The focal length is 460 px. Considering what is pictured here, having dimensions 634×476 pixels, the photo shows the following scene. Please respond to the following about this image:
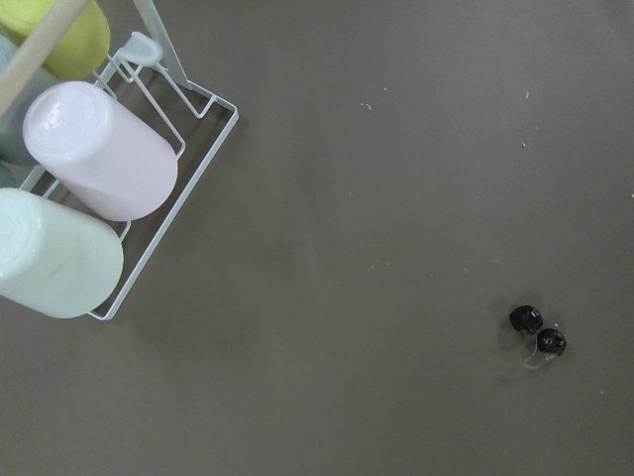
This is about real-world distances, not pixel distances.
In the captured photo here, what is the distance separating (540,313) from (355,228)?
0.188 meters

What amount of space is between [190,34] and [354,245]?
0.892ft

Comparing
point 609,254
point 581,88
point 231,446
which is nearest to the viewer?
point 231,446

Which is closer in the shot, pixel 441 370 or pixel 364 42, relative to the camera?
pixel 441 370

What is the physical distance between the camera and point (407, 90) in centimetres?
46.6

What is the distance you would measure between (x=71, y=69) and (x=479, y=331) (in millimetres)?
407

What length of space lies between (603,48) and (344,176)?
31.5 cm

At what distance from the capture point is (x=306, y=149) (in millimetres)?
449

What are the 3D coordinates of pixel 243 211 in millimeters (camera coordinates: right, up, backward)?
(-70, 27, -434)

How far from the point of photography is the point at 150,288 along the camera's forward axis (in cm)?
41.6

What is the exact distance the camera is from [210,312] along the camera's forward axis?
414 millimetres

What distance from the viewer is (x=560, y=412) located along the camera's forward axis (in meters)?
0.410

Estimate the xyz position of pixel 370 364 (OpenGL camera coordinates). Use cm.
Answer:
(4.8, -11.0, -41.1)

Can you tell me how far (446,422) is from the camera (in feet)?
1.326

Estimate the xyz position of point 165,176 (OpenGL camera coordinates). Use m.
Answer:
(-0.111, 0.048, -0.339)

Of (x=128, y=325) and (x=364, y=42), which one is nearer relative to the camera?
(x=128, y=325)

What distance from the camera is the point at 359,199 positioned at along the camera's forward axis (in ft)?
1.446

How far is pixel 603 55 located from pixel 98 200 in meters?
0.512

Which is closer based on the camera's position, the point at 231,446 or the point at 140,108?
the point at 231,446

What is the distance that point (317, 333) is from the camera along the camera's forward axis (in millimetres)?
414

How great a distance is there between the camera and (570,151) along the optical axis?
0.461 m

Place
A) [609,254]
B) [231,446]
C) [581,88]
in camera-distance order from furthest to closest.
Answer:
[581,88]
[609,254]
[231,446]

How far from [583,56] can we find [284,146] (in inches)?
13.02
